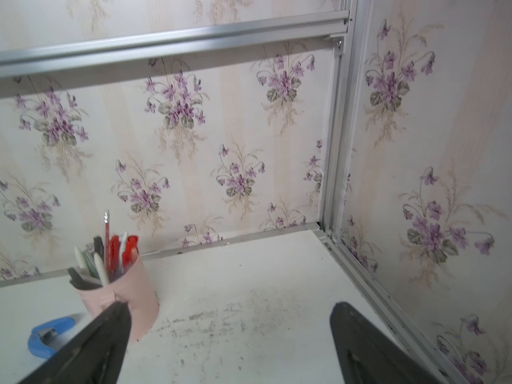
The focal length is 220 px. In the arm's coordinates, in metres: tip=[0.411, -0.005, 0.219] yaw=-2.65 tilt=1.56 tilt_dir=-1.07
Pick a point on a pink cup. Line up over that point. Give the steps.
Pink cup: at (131, 290)
Going straight down, the gripper lands: below the picture
Gap right in the picture: about -0.158 m
Gap up in the picture: about 0.160 m
Picture right, in the arm's axes = (cos(yaw), sin(yaw)) = (cos(-2.65), sin(-2.65)) = (-0.882, -0.472)
Picture up, in the arm's axes = (-sin(yaw), cos(yaw)) = (0.472, -0.882)
Move = gap right * picture right + gap up * picture up = -0.158 * (-0.882, -0.472) + 0.160 * (0.472, -0.882) = (0.215, -0.067) m
New position = tip + move = (0.411, -0.005) + (0.215, -0.067) = (0.626, -0.072) m
Distance to move = sqrt(0.215^2 + (-0.067)^2) = 0.225 m
Lined up before moving (within 0.02 m)? 0.225 >= 0.02, so no
